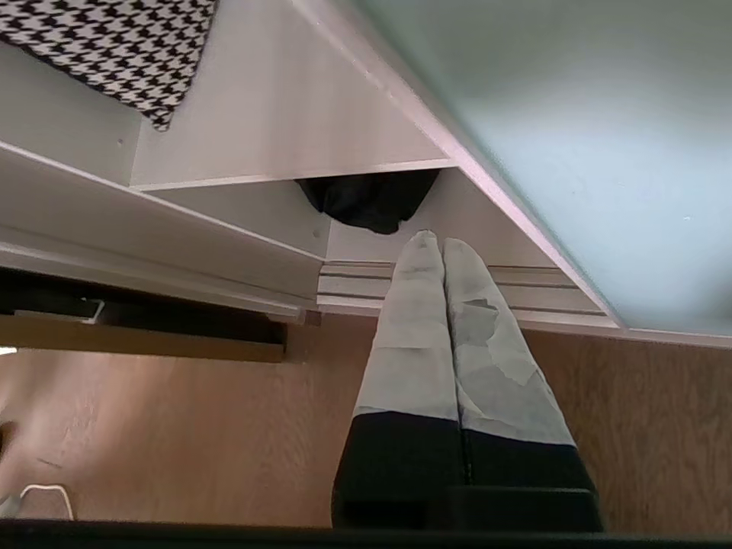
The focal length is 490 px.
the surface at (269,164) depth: 0.56 m
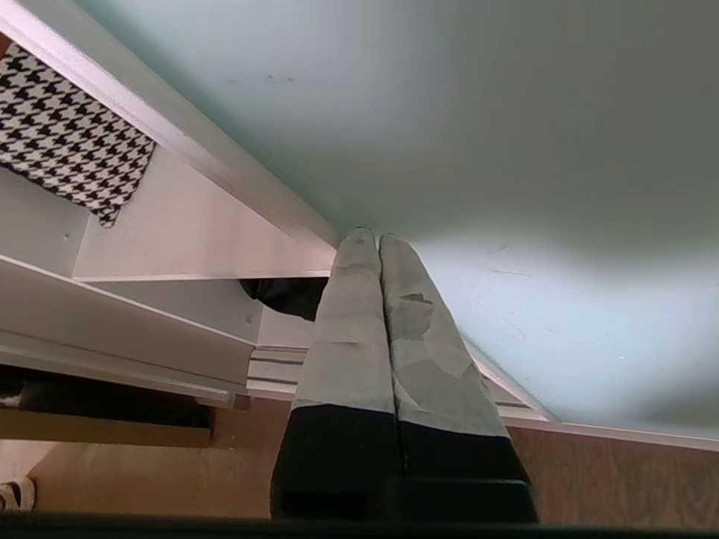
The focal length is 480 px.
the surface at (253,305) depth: 1.04 m
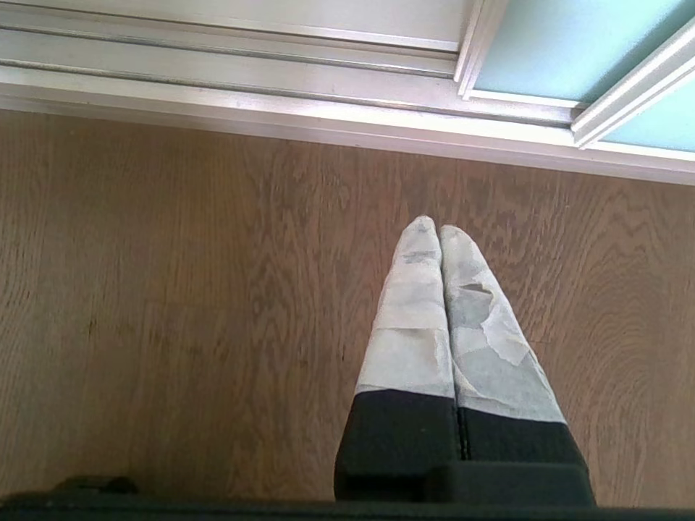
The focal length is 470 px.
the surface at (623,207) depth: 0.58 m
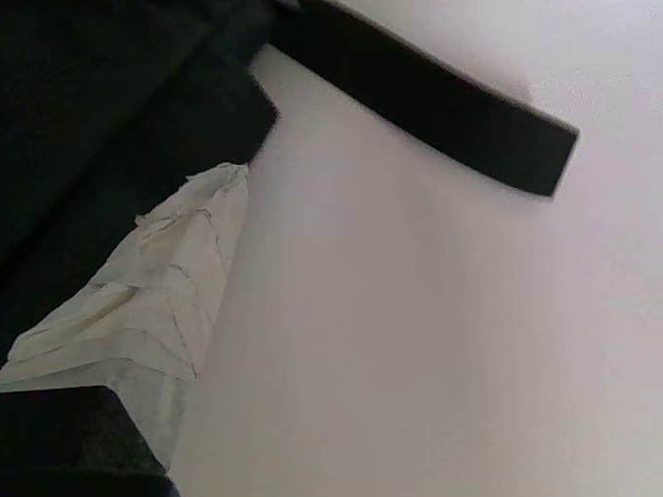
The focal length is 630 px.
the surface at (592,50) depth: 0.45 m
